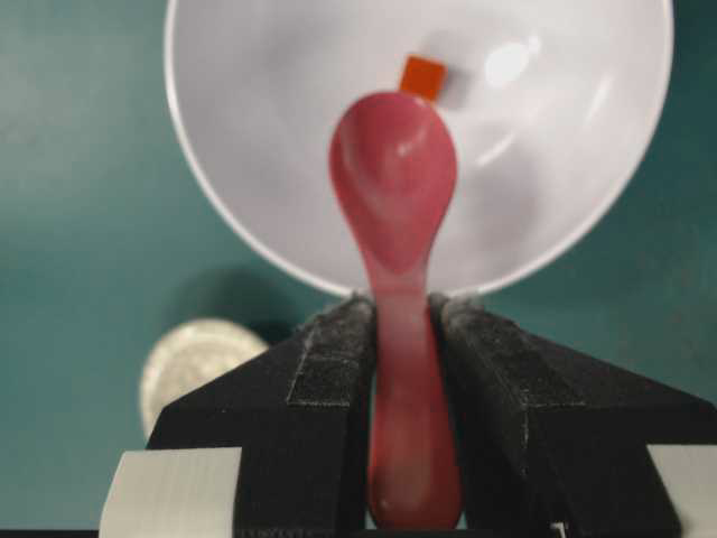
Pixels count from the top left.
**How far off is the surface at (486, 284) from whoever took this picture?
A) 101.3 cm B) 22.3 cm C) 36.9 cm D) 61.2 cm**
B)

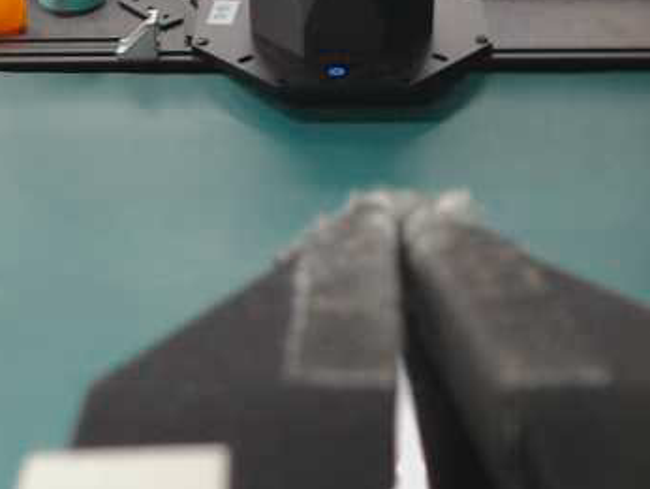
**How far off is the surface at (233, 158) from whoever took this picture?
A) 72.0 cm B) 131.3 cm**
A)

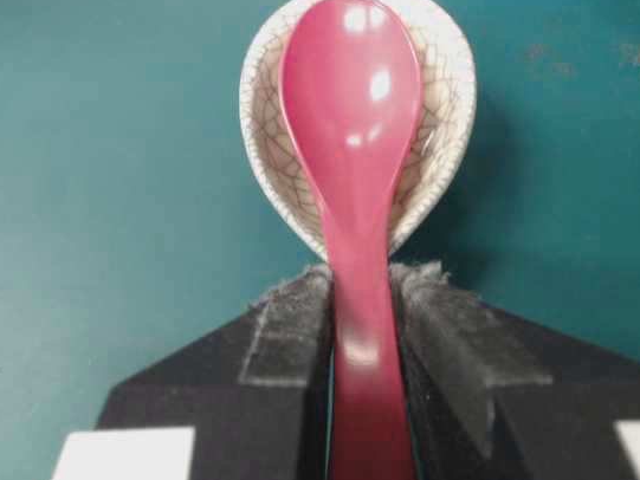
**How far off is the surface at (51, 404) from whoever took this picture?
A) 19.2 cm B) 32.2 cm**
A)

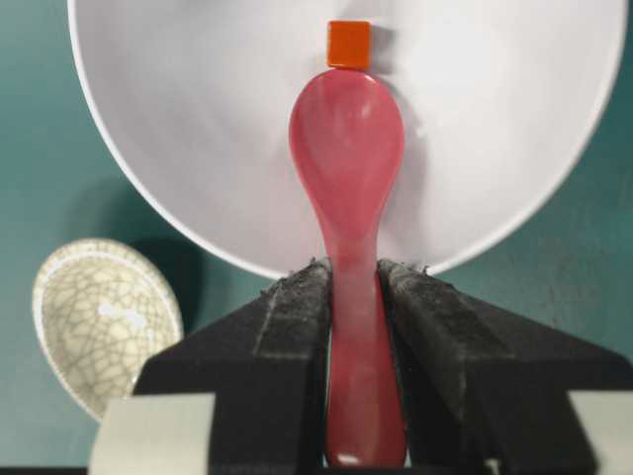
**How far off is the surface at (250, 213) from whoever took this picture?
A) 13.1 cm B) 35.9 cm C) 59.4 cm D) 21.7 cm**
D)

